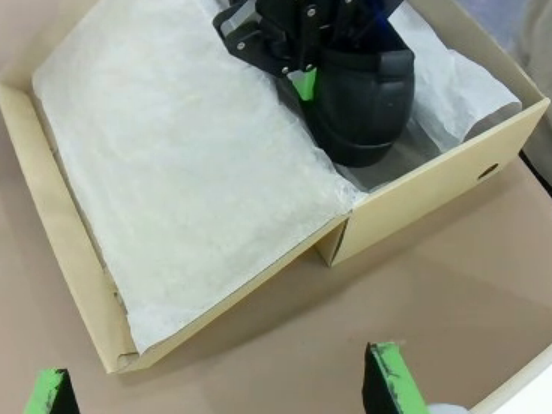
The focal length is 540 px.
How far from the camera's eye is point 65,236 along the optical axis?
0.441 metres

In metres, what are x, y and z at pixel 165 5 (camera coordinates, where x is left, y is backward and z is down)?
(0.095, -0.451, -0.179)

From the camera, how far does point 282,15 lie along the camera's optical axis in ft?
0.965

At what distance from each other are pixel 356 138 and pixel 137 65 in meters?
0.212

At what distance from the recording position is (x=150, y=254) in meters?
0.438

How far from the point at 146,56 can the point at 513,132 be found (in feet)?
1.048

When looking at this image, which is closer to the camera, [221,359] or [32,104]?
[221,359]

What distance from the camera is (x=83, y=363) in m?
0.421

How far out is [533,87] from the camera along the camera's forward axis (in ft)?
1.402

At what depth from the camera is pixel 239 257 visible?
0.389 meters

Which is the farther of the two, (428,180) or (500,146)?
(500,146)

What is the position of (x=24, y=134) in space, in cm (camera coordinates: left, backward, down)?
(24.3, -48.6, -7.2)

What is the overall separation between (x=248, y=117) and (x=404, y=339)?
0.222 metres

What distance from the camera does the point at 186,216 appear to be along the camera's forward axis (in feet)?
1.372

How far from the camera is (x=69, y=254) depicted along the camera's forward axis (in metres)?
0.430

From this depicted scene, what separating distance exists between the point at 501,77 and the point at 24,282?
0.467m

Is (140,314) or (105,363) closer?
(105,363)

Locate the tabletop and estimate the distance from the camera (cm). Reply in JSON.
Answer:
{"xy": [242, 359], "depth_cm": 42.8}
